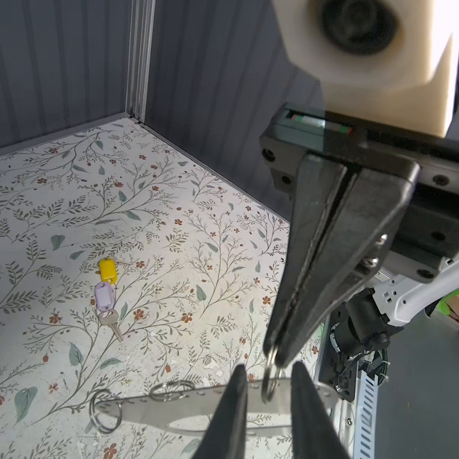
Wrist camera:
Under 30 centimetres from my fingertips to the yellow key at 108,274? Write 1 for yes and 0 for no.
0
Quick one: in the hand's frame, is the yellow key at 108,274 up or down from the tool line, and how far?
down 17.1 centimetres
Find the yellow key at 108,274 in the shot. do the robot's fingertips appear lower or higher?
lower
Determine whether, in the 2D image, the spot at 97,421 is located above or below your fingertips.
below
